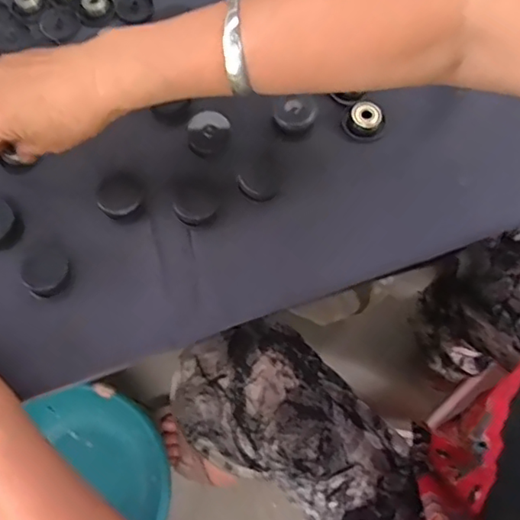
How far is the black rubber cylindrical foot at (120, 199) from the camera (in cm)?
41.1
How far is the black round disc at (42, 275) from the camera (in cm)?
38.1
